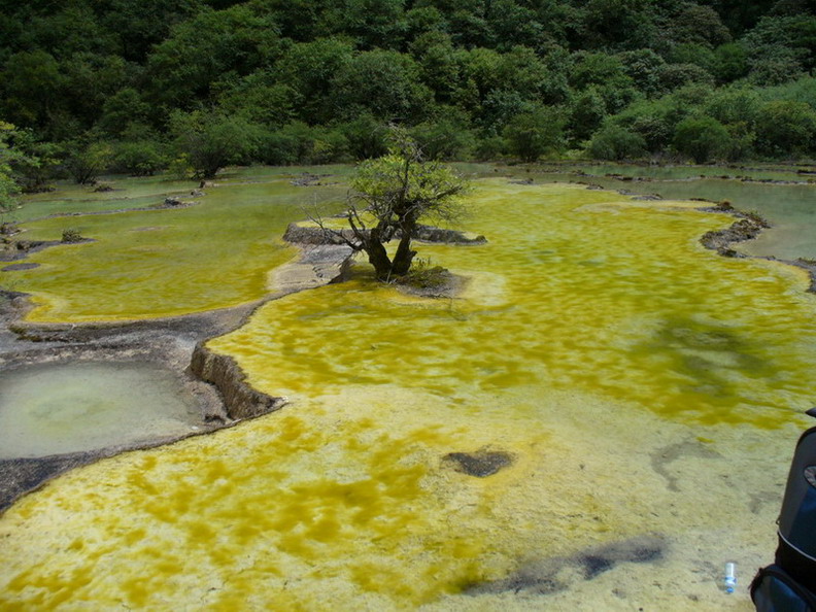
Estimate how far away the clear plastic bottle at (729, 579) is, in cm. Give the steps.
Edge pixels: (730, 561), (730, 593)
Physical span ≈ 21.1 cm
Apparent span = 593 - 561 = 32 px
Focal length ≈ 610 px
Depth = focal length · physical span / apparent span = 610 · 21.1 / 32 = 402.2 cm
